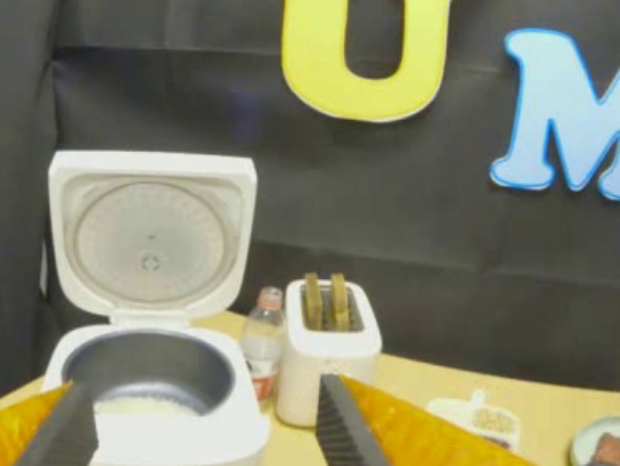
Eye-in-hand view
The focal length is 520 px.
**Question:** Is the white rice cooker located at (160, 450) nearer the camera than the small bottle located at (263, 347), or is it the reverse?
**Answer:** The white rice cooker.

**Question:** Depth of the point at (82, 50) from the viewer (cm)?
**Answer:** 104.5 centimeters.

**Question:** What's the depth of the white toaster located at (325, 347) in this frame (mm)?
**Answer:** 718 millimeters.

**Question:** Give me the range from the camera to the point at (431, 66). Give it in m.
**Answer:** 0.863 meters.

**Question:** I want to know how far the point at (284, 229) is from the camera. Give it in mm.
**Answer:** 1065 millimeters.

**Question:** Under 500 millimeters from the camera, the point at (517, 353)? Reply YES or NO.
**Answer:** NO.

